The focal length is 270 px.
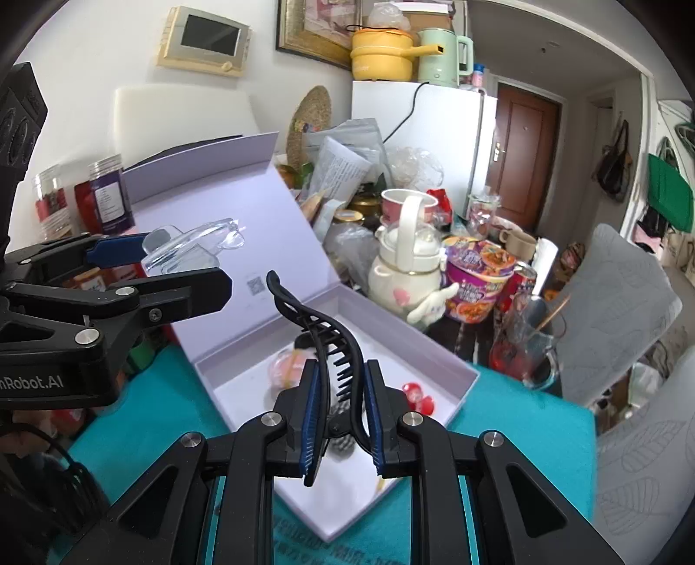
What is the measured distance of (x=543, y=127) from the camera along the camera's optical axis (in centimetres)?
215.8

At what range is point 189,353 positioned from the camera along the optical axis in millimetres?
252

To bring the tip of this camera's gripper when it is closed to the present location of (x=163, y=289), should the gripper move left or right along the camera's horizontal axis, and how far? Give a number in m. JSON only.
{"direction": "left", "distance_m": 0.065}

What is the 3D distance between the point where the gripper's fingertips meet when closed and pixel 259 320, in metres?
0.196

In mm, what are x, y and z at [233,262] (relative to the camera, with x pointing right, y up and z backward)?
(-130, 41, -301)

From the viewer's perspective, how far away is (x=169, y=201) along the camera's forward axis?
27.6cm

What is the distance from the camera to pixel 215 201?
30.7 centimetres

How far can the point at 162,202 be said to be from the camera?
0.889 ft

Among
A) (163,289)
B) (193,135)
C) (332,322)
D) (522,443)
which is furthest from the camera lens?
(193,135)

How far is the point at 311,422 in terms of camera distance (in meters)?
0.080

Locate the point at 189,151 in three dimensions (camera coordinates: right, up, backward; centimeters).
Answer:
(-18.6, 17.7, -25.4)

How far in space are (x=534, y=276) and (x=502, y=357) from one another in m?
0.192

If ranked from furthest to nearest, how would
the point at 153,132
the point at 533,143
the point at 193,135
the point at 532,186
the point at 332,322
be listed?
the point at 532,186 → the point at 533,143 → the point at 193,135 → the point at 153,132 → the point at 332,322

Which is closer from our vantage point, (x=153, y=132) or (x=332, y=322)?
(x=332, y=322)

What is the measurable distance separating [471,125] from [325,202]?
0.645m

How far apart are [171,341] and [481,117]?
99.5 centimetres

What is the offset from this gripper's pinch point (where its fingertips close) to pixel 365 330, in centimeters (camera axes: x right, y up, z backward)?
(3.2, -1.0, -23.3)

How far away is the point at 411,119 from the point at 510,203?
3.127m

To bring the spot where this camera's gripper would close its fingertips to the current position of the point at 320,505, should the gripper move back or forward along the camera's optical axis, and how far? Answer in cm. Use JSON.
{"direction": "forward", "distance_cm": 6.2}

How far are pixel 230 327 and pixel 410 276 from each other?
0.215 meters

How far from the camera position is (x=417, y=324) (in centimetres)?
32.7

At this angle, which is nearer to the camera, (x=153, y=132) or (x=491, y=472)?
(x=491, y=472)

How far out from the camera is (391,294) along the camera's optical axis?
1.050 ft

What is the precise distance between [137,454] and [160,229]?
10.34 inches

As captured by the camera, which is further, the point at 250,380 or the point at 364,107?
the point at 364,107

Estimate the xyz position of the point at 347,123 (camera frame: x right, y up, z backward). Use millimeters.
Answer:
(11, 348, -457)

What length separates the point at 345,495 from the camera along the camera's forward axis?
0.200 metres
